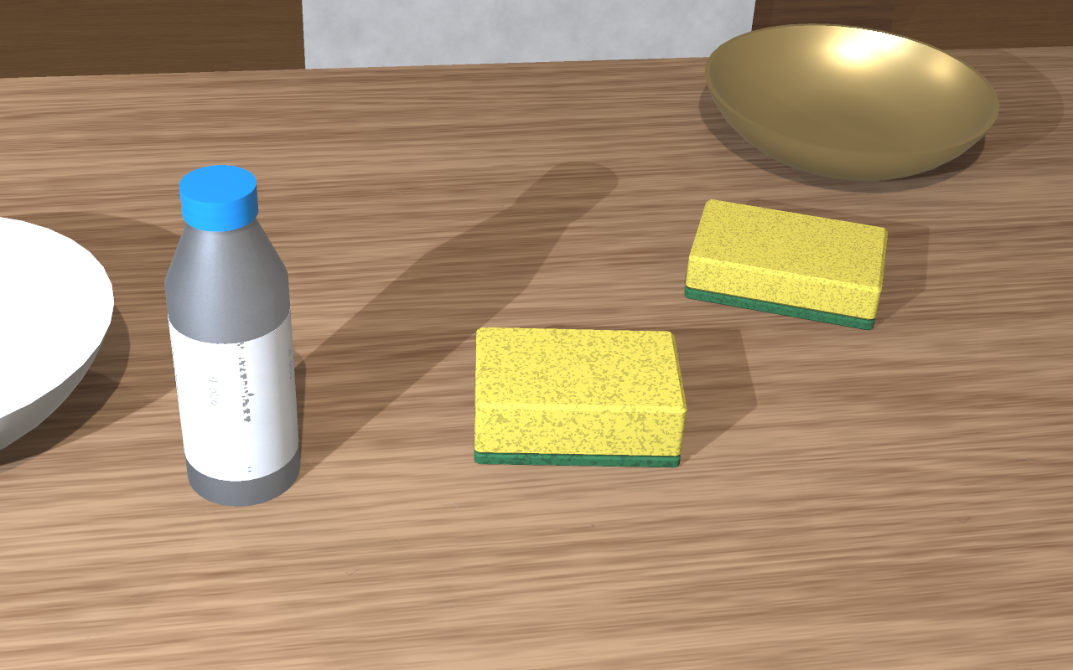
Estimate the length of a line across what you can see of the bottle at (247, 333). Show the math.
Real size: about 4.9 cm
Edges: (171, 340), (291, 330)
Size in pixels = sqrt((291 - 171)^2 + (340 - 330)^2) = 120 px
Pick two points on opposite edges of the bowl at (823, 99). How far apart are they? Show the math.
Real size: about 17.6 cm
Edges: (708, 87), (995, 119)
Size in pixels = sqrt((995 - 708)^2 + (119 - 87)^2) = 289 px
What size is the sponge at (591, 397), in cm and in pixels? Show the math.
Real size: about 9.5 cm
Edges: (474, 395), (685, 399)
Size in pixels = sqrt((685 - 474)^2 + (399 - 395)^2) = 211 px
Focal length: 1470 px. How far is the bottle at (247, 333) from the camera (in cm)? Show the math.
Distance = focal length * real size / size in pixels = 1470 * 4.9 / 120 = 60.0 cm
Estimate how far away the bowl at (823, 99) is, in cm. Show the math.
Distance = focal length * real size / size in pixels = 1470 * 17.6 / 289 = 89.5 cm
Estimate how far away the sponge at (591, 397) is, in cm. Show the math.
Distance = focal length * real size / size in pixels = 1470 * 9.5 / 211 = 66.2 cm
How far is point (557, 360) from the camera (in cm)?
68.8
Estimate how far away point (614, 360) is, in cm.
69.0
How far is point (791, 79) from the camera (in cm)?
98.9
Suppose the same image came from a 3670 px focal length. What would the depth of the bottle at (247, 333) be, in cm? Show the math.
Distance = focal length * real size / size in pixels = 3670 * 4.9 / 120 = 149.9 cm
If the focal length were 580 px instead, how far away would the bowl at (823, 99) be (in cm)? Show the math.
Distance = focal length * real size / size in pixels = 580 * 17.6 / 289 = 35.3 cm
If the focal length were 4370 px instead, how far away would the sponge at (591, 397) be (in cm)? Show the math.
Distance = focal length * real size / size in pixels = 4370 * 9.5 / 211 = 196.8 cm
